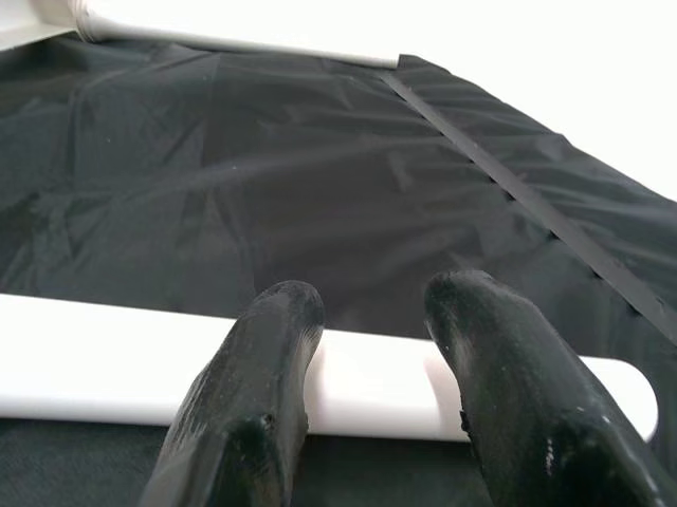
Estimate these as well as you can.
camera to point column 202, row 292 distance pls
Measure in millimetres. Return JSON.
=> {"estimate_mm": 171}
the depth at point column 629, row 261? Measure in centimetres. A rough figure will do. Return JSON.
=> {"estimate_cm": 23}
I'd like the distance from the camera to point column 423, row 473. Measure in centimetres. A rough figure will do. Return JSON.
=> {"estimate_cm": 11}
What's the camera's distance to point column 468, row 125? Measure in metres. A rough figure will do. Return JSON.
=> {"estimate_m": 0.38}
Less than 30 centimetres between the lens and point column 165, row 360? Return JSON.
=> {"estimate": true}
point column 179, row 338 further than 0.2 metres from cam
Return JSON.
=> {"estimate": false}
